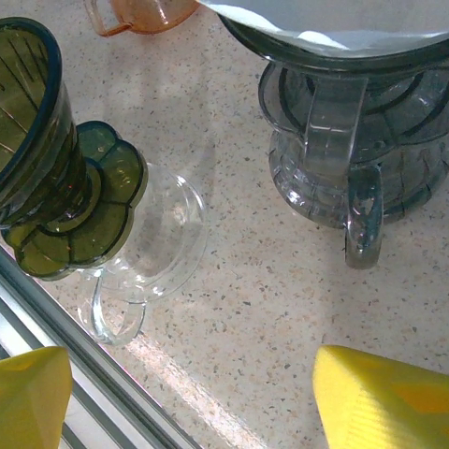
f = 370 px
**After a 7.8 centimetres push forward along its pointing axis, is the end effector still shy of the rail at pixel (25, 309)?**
yes

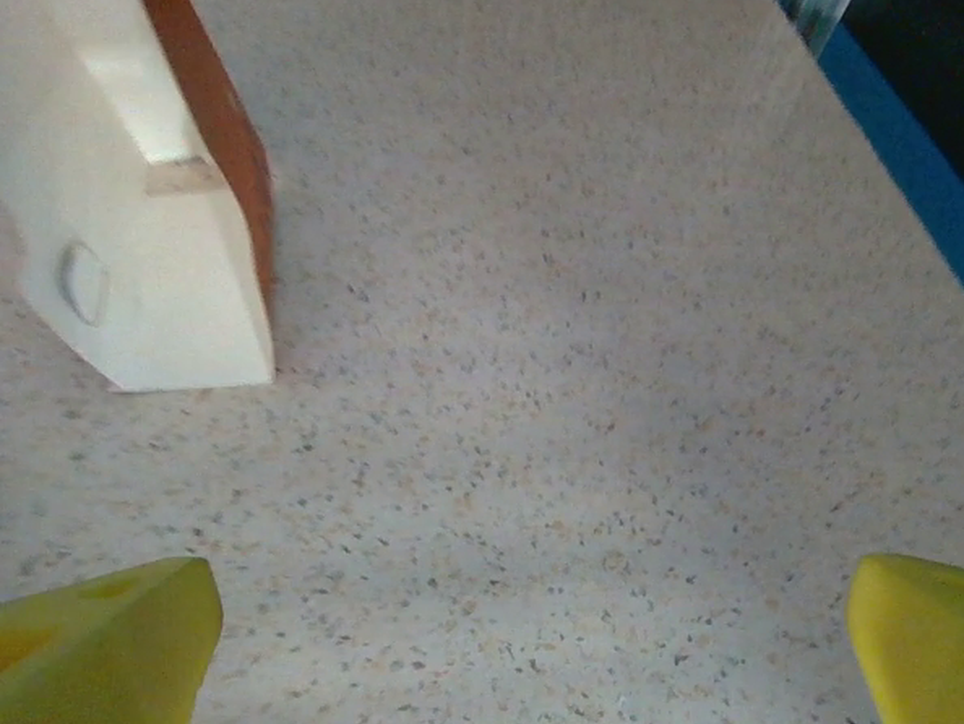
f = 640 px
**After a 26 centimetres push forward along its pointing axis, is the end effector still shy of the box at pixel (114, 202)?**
no

